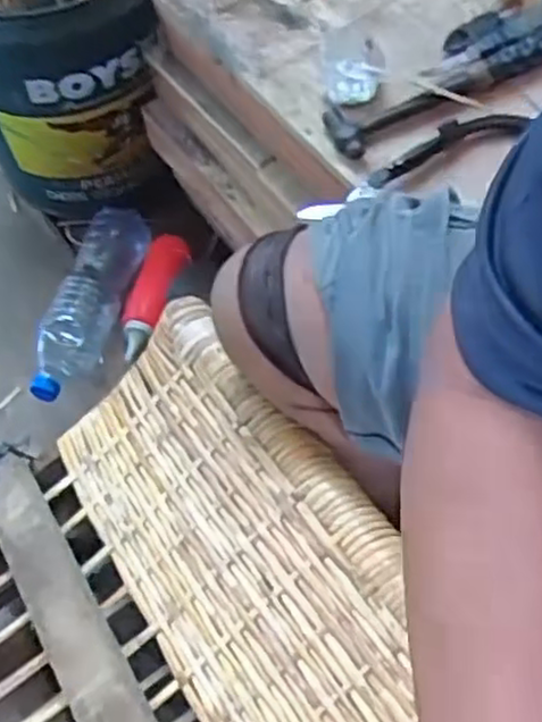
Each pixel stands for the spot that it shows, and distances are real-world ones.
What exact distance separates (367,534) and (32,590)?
271mm

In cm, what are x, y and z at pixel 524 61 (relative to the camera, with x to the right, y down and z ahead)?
(21.0, -24.8, 68.4)

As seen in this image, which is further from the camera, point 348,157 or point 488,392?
point 348,157

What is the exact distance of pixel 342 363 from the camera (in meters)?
0.52

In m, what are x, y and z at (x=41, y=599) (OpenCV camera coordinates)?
(-0.178, 0.186, 0.606)

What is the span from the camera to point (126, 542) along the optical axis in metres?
0.63

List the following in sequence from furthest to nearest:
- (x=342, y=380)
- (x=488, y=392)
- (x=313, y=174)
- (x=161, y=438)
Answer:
(x=313, y=174), (x=161, y=438), (x=342, y=380), (x=488, y=392)

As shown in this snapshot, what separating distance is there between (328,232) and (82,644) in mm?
344

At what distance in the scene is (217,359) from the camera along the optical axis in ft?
2.14

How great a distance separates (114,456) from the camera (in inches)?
26.60

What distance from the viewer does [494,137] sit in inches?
26.33

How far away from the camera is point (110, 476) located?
66.7cm

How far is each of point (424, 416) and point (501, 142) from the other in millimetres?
470

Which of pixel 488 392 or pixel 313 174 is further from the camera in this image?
pixel 313 174

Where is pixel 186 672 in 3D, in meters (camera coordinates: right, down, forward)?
(-0.060, 0.221, 0.556)

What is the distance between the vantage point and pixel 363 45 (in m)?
0.72

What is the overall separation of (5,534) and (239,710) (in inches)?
10.00

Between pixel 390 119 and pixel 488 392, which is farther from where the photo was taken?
pixel 390 119

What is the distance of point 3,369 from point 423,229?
25.04 inches

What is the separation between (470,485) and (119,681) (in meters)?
0.39

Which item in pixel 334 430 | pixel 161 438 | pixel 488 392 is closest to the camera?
pixel 488 392

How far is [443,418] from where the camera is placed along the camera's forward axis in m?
0.26

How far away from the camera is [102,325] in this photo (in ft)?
3.17
